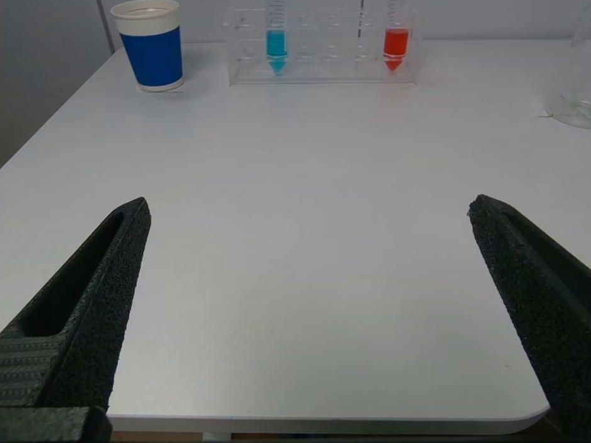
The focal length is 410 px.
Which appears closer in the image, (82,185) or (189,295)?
(189,295)

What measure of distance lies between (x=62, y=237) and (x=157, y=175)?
98mm

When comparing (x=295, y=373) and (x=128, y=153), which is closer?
(x=295, y=373)

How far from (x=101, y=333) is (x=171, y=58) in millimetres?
468

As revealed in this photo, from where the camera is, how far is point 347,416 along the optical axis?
0.209 m

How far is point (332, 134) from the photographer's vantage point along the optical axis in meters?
0.423

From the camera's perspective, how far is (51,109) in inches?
32.22

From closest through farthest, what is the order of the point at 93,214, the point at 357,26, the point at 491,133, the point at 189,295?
the point at 189,295, the point at 93,214, the point at 491,133, the point at 357,26

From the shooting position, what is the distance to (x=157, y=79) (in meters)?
0.492

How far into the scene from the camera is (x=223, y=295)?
0.880 feet

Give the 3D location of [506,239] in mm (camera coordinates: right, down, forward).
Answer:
(53, 4, 104)

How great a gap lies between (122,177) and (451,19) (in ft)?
1.841

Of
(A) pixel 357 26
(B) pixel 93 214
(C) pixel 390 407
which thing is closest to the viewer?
(C) pixel 390 407

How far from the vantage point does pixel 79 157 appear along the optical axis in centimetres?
39.5

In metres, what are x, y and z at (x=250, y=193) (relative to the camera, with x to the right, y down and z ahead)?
(-0.039, -0.024, 0.349)

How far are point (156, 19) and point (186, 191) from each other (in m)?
0.221

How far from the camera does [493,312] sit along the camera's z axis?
0.258m

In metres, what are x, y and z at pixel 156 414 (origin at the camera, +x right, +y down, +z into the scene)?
(-0.073, 0.101, 0.210)

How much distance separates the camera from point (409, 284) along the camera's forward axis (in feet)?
0.901

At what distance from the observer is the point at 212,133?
1.401 ft

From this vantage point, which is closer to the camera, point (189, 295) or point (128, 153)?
point (189, 295)

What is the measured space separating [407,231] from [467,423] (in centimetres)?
14.0

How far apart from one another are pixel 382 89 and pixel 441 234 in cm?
26.2
